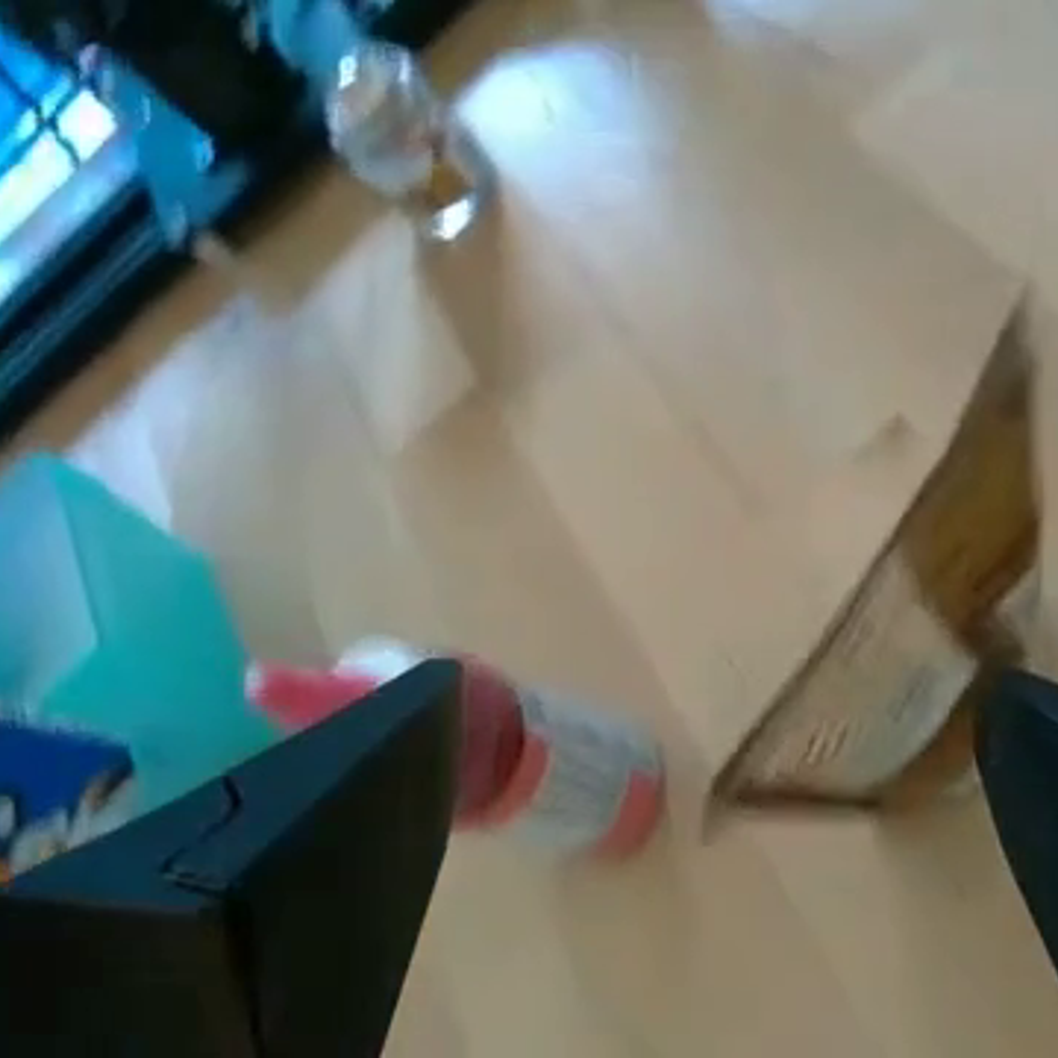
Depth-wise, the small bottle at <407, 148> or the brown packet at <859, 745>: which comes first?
brown packet
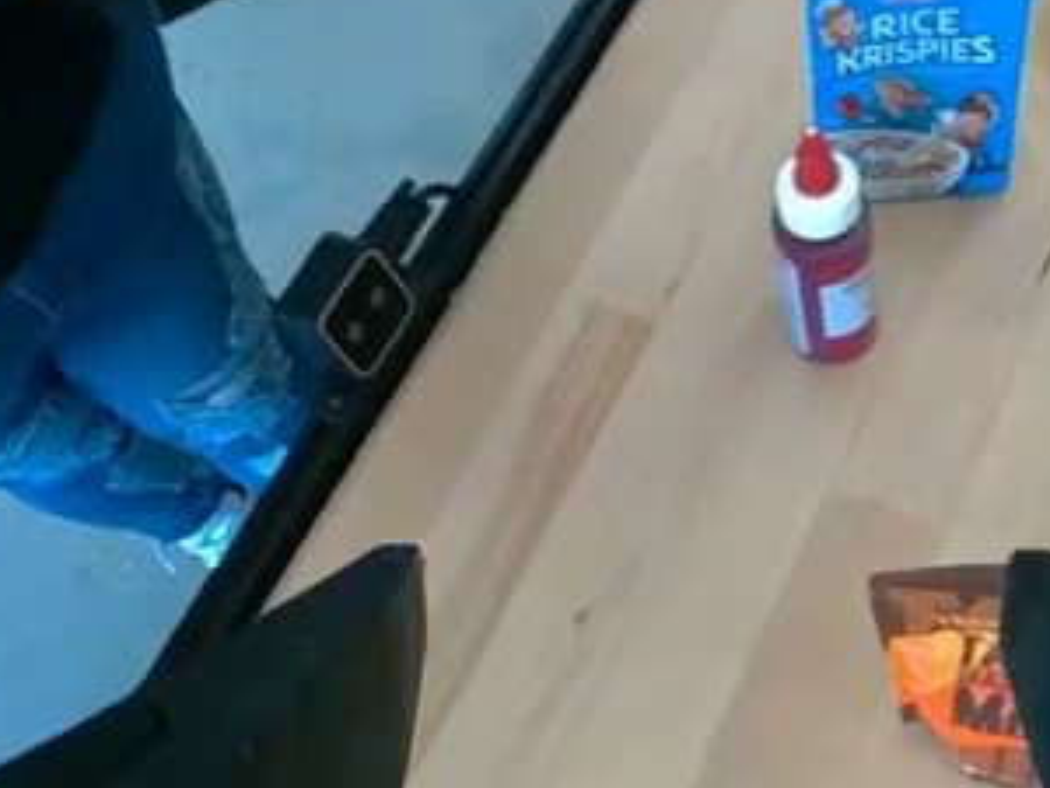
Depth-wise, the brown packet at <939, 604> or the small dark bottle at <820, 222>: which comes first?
brown packet
